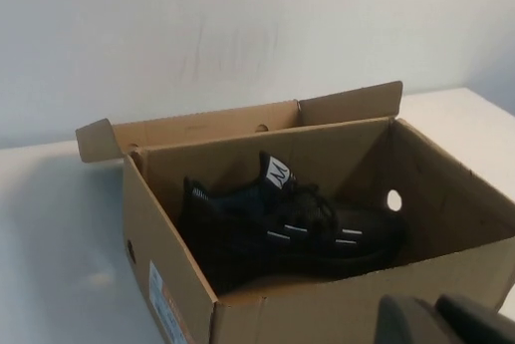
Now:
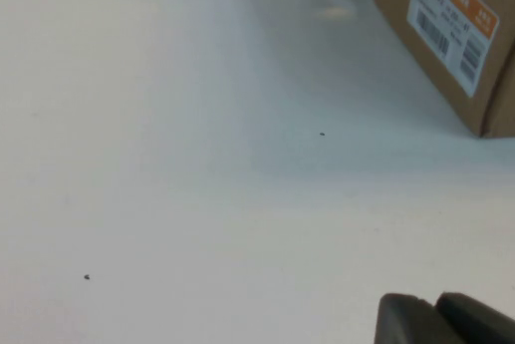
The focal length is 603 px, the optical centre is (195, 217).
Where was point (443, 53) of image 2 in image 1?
[173, 342]
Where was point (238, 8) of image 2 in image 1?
[20, 284]
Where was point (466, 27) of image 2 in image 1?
[181, 336]
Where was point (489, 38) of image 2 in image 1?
out of view
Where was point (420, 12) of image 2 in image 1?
[156, 302]
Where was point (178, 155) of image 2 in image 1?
out of view
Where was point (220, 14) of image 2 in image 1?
[5, 294]
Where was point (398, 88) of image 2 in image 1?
out of view
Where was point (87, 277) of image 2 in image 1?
out of view
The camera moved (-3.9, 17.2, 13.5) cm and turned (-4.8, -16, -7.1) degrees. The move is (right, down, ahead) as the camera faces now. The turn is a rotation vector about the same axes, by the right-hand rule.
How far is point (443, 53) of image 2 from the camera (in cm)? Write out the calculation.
In image 1: (173, 342)
Lens distortion: small
Corrected for the turn = (173, 342) rotated by (4.8, 16, 7.1) degrees = (331, 299)
Parallax in y = 299 - 53 = 246 px
Pixels from centre = 299 - 217 = 82 px
Depth = (focal length * move down - pixels from centre * move ahead) / parallax = (603 * 17.2 - 82 * 13.5) / 246 = (10371.6 - 1107) / 246 = 9264.6 / 246 = 37.7 cm
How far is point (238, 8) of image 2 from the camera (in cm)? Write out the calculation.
In image 1: (20, 284)
Lens distortion: small
Corrected for the turn = (20, 284) rotated by (4.8, 16, 7.1) degrees = (190, 220)
Parallax in y = 220 - 8 = 212 px
Pixels from centre = 220 - 217 = 3 px
Depth = (focal length * move down - pixels from centre * move ahead) / parallax = (603 * 17.2 - 3 * 13.5) / 212 = (10371.6 - 40.5) / 212 = 10331.1 / 212 = 48.7 cm
